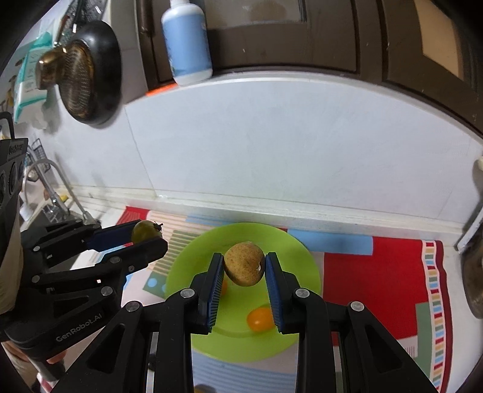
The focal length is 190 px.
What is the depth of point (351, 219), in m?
0.267
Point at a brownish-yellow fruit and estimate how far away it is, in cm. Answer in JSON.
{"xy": [244, 265], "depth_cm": 10.3}
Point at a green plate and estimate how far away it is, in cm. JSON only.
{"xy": [232, 341], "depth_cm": 18.4}
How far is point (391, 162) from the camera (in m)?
0.195
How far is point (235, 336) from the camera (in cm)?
19.1
